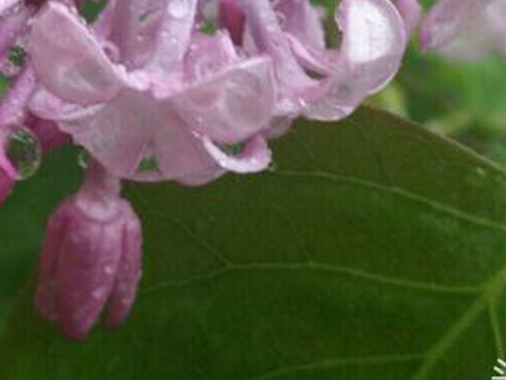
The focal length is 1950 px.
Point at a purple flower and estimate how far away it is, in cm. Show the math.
Location: (90, 257)
Edges: (75, 337), (108, 172)
Apparent span = √((108 - 75)² + (337 - 172)²) = 168 px
True span ≈ 1.2 cm
Distance = focal length × true span / apparent span = 1950 × 1.2 / 168 = 13.9 cm
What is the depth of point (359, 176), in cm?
14.7
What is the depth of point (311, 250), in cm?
14.6
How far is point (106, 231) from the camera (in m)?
0.134
